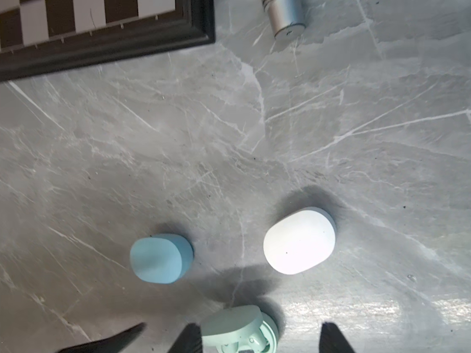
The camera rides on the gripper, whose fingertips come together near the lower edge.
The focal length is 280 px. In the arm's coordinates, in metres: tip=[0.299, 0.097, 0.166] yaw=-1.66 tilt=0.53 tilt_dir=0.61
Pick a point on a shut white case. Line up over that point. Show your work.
Shut white case: at (298, 242)
Where the gripper would land: (316, 236)
Error right in the image ~ -0.014 m
Error up in the image ~ -0.005 m
Image right, in the arm's axes = (cos(yaw), sin(yaw)) = (cos(-1.66), sin(-1.66)) = (-0.089, -0.996)
Image up, in the arm's axes = (-sin(yaw), cos(yaw)) = (0.996, -0.089)
Move = error right * image right + error up * image up = -0.014 * (-0.089, -0.996) + (-0.005) * (0.996, -0.089) = (-0.004, 0.014) m
New position = tip + move = (0.299, 0.097) + (-0.004, 0.014) = (0.295, 0.111) m
Length of the move = sqrt((-0.004)**2 + 0.014**2) = 0.015 m
Lined up before moving (within 0.02 m)? 0.015 < 0.02, so yes
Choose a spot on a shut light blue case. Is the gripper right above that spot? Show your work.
Shut light blue case: at (161, 257)
Where the gripper would land: (316, 236)
Error right in the image ~ -0.141 m
Error up in the image ~ -0.030 m
Image right, in the arm's axes = (cos(yaw), sin(yaw)) = (cos(-1.66), sin(-1.66)) = (-0.089, -0.996)
Image up, in the arm's axes = (-sin(yaw), cos(yaw)) = (0.996, -0.089)
Move = error right * image right + error up * image up = -0.141 * (-0.089, -0.996) + (-0.030) * (0.996, -0.089) = (-0.017, 0.143) m
New position = tip + move = (0.299, 0.097) + (-0.017, 0.143) = (0.282, 0.240) m
Length of the move = sqrt((-0.017)**2 + 0.143**2) = 0.144 m
Lined up (within 0.02 m)? 0.144 >= 0.02, so no
